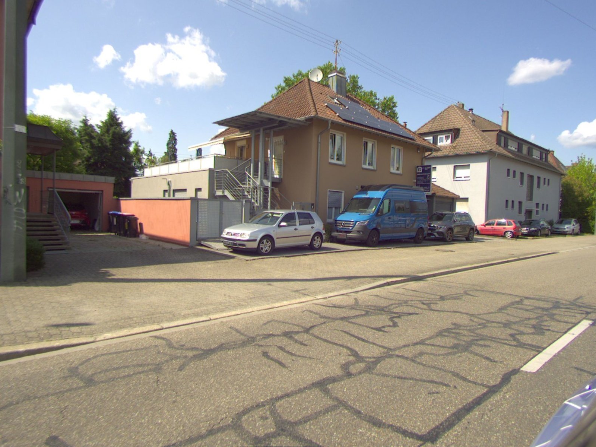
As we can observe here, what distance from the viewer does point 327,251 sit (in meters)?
13.4

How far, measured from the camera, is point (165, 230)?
14907 millimetres

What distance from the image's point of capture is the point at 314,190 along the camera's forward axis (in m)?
17.6

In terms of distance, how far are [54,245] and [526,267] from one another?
15031 millimetres

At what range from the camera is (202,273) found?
8.55 m

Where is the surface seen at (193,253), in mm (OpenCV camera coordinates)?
(-3418, 932, 11960)

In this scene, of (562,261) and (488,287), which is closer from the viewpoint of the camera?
(488,287)

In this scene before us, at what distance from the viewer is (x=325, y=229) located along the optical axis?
14.0m

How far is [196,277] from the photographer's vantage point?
8.04m

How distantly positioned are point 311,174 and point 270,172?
1.95 m

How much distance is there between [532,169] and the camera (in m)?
38.3

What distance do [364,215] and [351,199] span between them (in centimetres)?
200

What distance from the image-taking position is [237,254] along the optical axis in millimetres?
11782

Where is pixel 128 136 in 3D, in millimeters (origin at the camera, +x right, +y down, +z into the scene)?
(-23880, -11744, 50655)

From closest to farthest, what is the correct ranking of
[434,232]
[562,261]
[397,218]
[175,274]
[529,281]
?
[175,274] → [529,281] → [562,261] → [397,218] → [434,232]

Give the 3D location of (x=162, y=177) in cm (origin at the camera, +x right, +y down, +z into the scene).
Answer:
(-814, -264, 2168)

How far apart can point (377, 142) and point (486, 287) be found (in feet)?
44.8

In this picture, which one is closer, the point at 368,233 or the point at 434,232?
the point at 368,233

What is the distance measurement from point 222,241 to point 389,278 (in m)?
5.94

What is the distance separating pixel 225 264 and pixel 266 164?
35.5ft

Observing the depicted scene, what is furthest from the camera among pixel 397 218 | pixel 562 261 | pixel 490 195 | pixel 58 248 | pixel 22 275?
pixel 490 195

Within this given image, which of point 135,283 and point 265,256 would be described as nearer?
point 135,283

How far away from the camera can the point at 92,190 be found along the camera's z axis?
18.7 m
